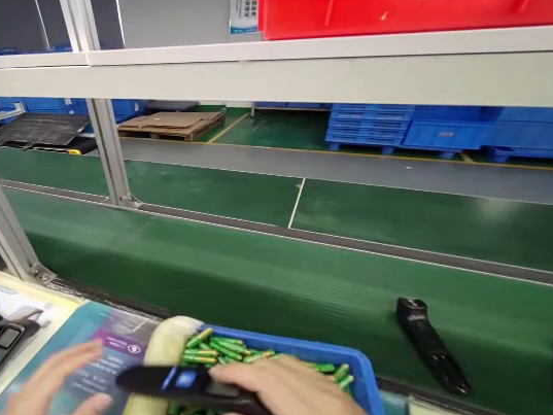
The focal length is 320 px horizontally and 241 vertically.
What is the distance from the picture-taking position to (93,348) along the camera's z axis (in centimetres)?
31.0

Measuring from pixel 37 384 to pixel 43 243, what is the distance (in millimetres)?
485

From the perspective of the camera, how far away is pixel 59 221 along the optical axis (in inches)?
27.89

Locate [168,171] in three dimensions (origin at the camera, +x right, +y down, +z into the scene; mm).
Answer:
(-366, -169, 1074)

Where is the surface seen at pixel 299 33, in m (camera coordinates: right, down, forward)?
(0.020, -0.198, 0.282)

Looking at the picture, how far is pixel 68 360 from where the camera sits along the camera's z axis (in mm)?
285

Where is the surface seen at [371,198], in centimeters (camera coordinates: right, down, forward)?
(26.2, -4.0, 110.6)

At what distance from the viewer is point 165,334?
0.424 m

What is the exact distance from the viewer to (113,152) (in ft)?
2.233

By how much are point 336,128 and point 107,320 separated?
2997 millimetres

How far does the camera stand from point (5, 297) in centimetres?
47.9

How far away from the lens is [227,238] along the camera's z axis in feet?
2.402

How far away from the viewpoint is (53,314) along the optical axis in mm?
475

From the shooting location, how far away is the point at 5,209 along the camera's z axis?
0.416m
